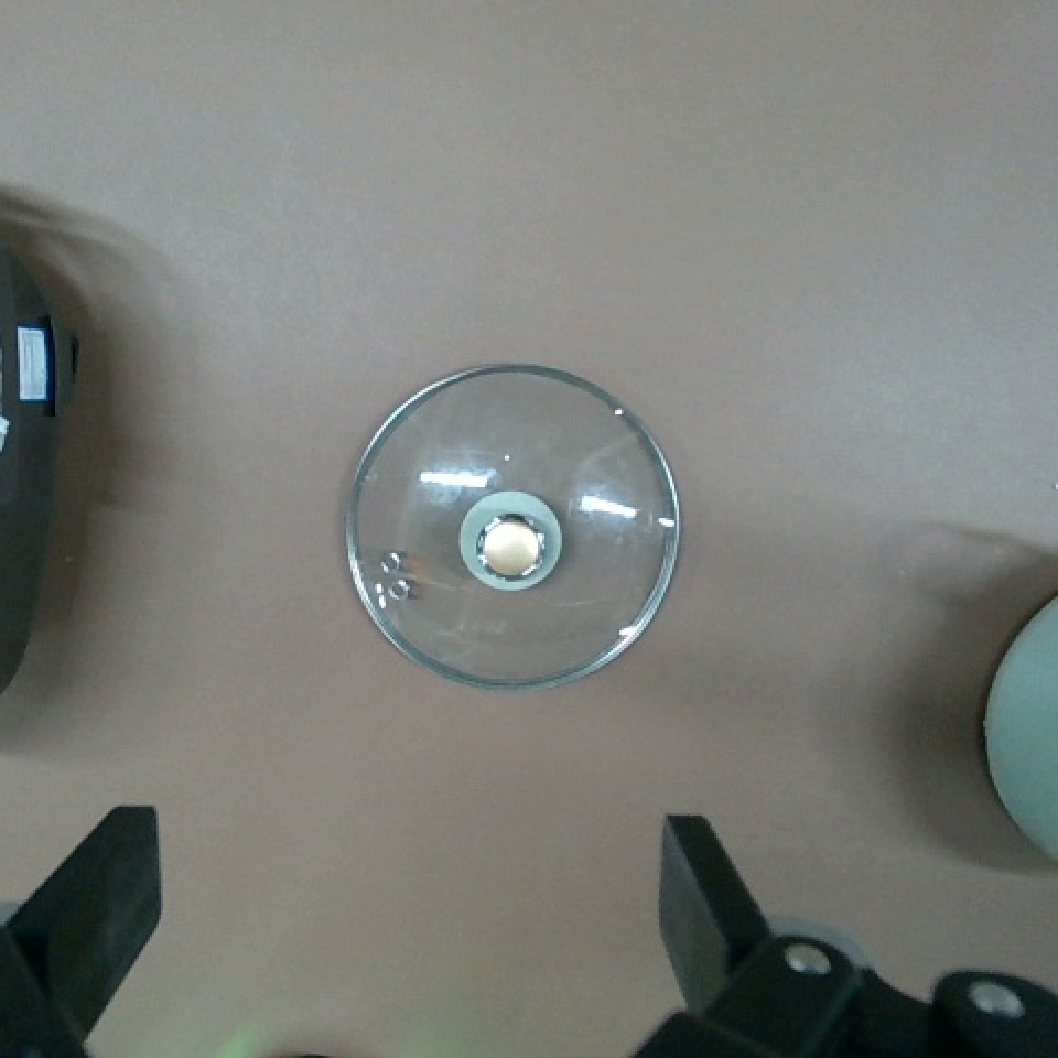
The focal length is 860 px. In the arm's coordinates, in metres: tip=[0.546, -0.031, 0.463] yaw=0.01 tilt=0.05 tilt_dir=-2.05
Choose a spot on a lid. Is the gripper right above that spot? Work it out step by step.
Lid: at (514, 501)
Going straight down, the gripper lands at: (467, 541)
Offset right in the image ≈ 0.034 m
Offset up in the image ≈ 0.029 m
Image right, in the arm's axes = (cos(yaw), sin(yaw)) = (cos(0.01), sin(0.01)) = (1.000, 0.010)
Image up, in the arm's axes = (-sin(yaw), cos(yaw)) = (-0.010, 1.000)
Move = offset right × image right + offset up × image up = 0.034 × (1.000, 0.010) + 0.029 × (-0.010, 1.000) = (0.034, 0.029) m
Goal = tip + move = (0.546, -0.031) + (0.034, 0.029) = (0.580, -0.002) m
Distance to move = √(0.034² + 0.029²) = 0.045 m
Lined up (within 0.02 m)? 0.045 ≥ 0.02, so no
